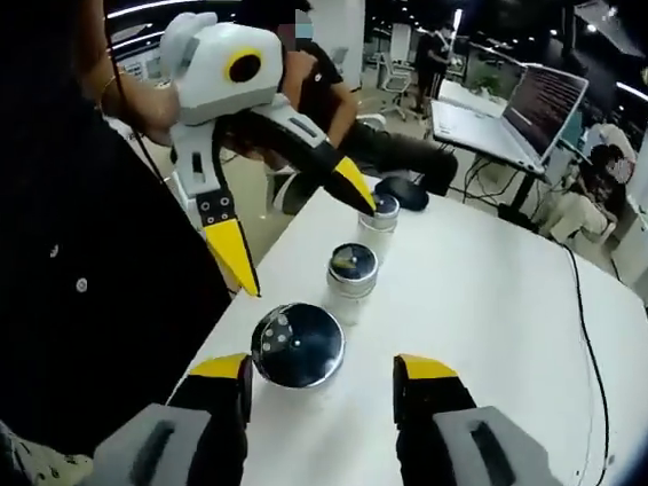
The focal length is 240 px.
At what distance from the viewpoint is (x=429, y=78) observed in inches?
96.80

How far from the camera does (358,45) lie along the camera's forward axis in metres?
3.365

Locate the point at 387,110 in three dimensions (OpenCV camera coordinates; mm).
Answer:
(936, -1955, 3088)

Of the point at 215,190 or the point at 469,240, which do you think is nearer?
the point at 215,190

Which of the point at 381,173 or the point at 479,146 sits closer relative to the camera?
the point at 479,146

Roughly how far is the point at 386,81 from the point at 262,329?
3677 mm

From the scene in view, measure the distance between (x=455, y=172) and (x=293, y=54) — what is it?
839 millimetres

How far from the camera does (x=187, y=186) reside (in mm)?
128

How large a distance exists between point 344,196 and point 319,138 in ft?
0.169

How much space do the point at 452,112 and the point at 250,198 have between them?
141.3 centimetres

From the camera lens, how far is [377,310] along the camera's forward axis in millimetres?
271

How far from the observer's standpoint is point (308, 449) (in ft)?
0.532

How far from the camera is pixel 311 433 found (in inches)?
6.85

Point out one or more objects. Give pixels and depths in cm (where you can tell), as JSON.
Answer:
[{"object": "black mouse", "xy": [400, 193]}, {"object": "smaller shaker", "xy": [353, 273], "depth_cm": 19.9}, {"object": "bottle", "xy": [298, 347], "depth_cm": 12.2}, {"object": "laptop", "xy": [531, 107]}]

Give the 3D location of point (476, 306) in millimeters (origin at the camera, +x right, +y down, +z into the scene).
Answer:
(205, 83, 268)

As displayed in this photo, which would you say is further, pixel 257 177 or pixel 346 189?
pixel 257 177

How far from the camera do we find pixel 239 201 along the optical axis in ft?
5.299

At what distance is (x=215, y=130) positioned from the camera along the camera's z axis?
5.79 inches
